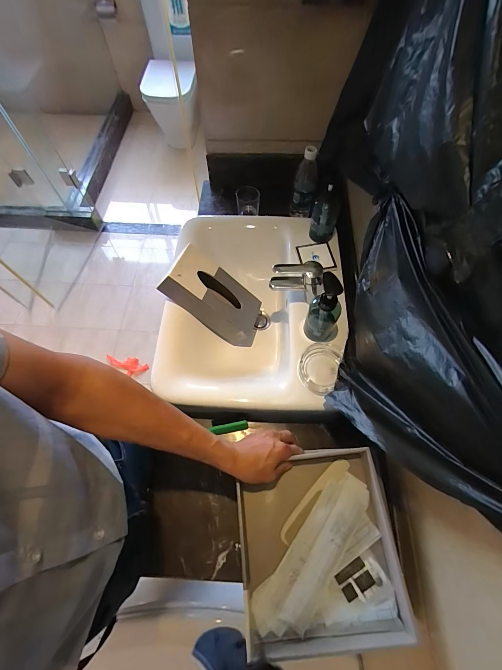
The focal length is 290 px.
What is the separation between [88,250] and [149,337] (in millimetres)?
748

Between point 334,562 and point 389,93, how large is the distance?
2.263 feet

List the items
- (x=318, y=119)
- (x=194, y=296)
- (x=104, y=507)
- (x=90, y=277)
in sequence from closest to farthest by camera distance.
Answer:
(x=104, y=507), (x=194, y=296), (x=318, y=119), (x=90, y=277)

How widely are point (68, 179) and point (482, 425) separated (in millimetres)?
2080

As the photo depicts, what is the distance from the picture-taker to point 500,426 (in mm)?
268

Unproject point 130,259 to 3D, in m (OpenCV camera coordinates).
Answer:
(-0.883, -0.557, 2.132)

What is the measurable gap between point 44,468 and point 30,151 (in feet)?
6.707

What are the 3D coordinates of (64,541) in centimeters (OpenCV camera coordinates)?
(-17.0, 18.9, 26.6)

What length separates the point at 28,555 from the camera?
23.9 centimetres

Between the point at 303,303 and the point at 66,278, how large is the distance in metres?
1.643

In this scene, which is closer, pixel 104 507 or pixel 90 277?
pixel 104 507

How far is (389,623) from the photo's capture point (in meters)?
0.401

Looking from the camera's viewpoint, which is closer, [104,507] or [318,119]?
[104,507]

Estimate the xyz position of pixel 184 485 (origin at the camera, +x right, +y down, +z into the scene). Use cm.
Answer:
(-14.3, 32.2, 62.0)

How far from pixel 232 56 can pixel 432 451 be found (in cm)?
134.8

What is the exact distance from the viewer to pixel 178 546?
57.5 cm

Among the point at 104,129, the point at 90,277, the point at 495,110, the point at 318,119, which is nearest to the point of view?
the point at 495,110

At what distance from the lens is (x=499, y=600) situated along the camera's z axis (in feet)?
1.008

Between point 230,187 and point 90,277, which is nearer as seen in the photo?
point 230,187

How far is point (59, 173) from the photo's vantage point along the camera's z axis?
1613mm

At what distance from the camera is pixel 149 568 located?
555mm

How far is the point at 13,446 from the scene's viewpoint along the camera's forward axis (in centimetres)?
23.7

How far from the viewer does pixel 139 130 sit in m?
2.225
